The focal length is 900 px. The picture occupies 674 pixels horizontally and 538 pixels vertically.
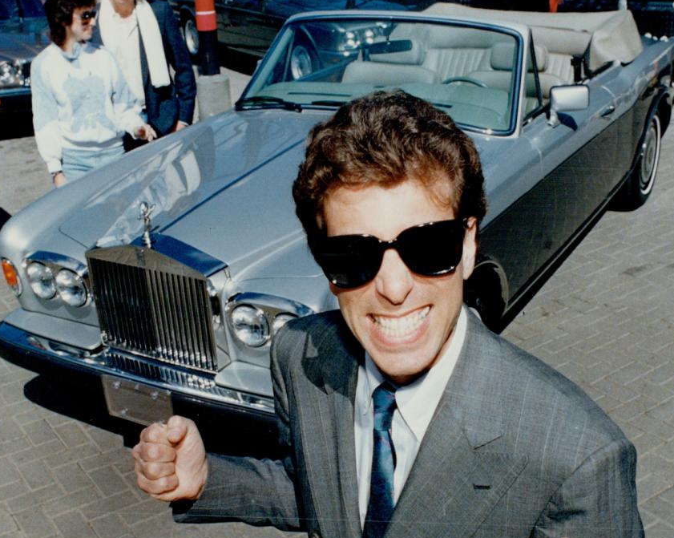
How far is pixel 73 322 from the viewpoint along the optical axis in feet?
14.5

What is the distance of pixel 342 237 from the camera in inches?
62.7

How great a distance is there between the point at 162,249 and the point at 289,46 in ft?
7.91

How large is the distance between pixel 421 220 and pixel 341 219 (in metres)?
0.14

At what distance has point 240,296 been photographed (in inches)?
147

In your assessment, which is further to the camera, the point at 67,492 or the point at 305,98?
the point at 305,98

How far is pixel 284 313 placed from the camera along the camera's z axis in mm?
3657

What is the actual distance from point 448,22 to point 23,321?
2.94m

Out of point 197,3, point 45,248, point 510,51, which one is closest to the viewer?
point 45,248

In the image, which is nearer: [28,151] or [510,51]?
[510,51]

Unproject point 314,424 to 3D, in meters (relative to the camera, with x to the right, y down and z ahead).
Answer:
(-0.04, 0.30, 1.74)

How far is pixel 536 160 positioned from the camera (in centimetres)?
498

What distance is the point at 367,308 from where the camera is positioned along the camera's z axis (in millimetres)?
1626

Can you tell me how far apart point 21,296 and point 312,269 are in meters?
1.71

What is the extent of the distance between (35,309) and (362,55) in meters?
2.48

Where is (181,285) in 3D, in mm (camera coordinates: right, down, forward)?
(-665, 73, 3860)

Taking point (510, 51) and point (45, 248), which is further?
point (510, 51)

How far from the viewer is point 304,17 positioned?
5808 mm

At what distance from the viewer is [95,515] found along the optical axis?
13.3ft

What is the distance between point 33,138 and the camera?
11.0 m

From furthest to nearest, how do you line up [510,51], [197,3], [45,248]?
1. [197,3]
2. [510,51]
3. [45,248]

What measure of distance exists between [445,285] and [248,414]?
2280 millimetres

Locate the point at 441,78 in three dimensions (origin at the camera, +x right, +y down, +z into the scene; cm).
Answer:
(61, -112, 542)
